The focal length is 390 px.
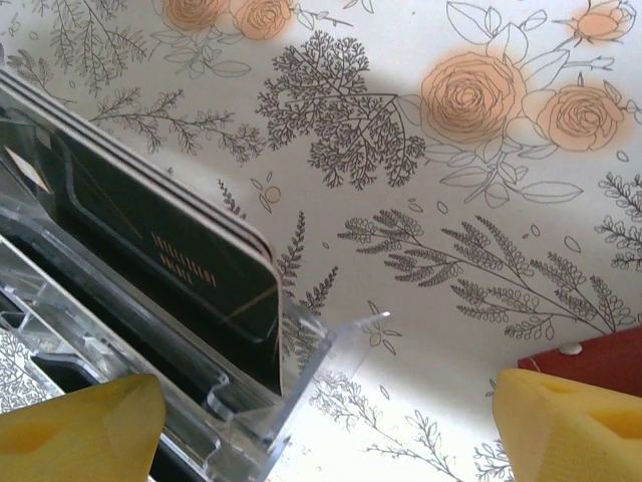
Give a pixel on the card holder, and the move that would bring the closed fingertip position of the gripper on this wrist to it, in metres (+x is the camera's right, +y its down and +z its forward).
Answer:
(592, 362), offset (0.090, 0.005, 0.038)

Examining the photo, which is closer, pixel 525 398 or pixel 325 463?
pixel 525 398

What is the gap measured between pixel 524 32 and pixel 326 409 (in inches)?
6.69

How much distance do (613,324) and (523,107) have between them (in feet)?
0.282

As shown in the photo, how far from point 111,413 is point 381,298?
10.4cm

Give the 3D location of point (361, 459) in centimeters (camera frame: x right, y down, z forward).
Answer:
(1.4, 8.3, 14.8)

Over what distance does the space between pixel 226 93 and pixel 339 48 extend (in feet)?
0.188

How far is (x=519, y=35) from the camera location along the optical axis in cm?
15.6

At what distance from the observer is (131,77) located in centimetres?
20.3

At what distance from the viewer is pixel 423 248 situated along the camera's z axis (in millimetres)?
154

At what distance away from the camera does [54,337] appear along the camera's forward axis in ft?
0.428

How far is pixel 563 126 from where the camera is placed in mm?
147

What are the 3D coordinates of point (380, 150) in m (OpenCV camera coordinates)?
(0.024, -0.038, 0.164)

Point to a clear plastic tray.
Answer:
(301, 387)

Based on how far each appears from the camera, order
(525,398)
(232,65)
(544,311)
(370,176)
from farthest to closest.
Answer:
(232,65)
(370,176)
(544,311)
(525,398)

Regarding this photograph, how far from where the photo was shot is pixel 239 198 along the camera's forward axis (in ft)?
0.581

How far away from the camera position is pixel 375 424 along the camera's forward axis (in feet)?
0.488

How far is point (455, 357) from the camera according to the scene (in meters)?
0.145

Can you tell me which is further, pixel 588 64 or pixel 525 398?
pixel 588 64
